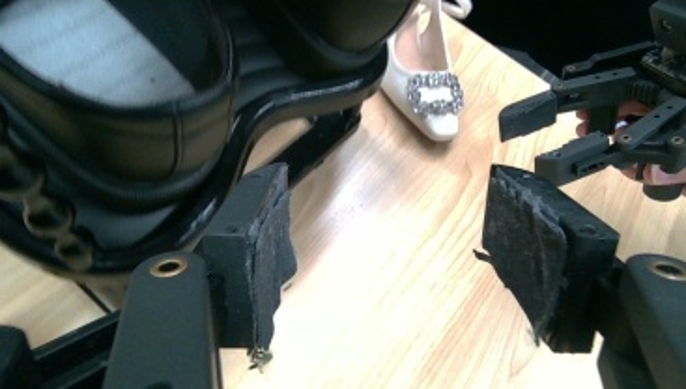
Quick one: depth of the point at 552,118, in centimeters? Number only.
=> 27.3
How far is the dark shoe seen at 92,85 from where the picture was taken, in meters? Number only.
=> 0.185
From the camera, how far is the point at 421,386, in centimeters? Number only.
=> 29.3
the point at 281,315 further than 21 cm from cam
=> yes
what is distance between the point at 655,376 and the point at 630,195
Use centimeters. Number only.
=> 47.4
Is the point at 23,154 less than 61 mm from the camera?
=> no
